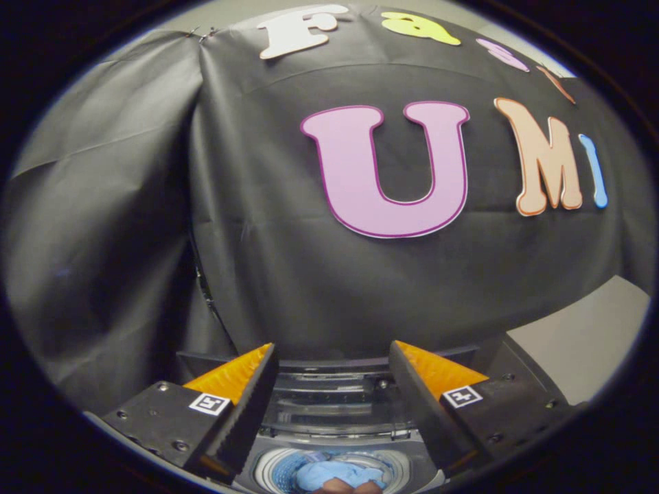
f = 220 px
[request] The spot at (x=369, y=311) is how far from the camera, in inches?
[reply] 17.8
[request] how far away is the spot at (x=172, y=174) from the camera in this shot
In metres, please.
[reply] 0.304
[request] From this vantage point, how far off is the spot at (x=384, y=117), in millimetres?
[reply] 336
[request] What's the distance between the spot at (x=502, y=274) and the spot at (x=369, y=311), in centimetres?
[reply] 31.8
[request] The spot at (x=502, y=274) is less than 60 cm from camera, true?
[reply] yes
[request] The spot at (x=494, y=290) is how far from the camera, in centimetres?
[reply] 39.9
